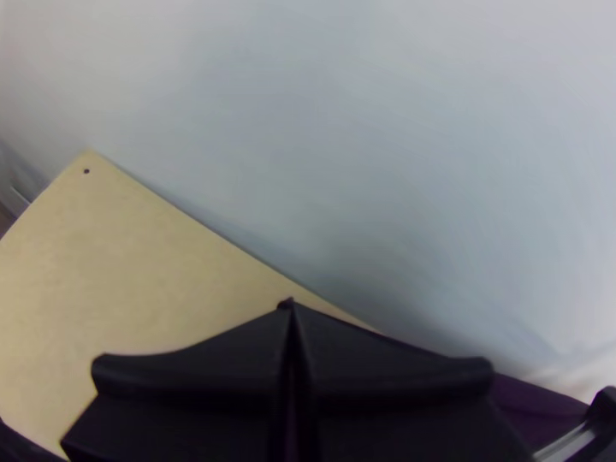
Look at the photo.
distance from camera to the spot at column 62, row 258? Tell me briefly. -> About 20.4 cm.
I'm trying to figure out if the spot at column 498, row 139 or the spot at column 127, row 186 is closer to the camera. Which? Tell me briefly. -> It's the spot at column 498, row 139.
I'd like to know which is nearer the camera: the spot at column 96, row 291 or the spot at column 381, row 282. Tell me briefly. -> The spot at column 96, row 291 is nearer the lens.
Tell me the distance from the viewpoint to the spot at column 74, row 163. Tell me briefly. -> About 25.4 cm.
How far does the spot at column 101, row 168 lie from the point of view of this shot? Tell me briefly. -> Estimated at 26.6 cm.
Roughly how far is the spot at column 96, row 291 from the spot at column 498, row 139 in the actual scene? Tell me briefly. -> The distance is about 34.2 cm.
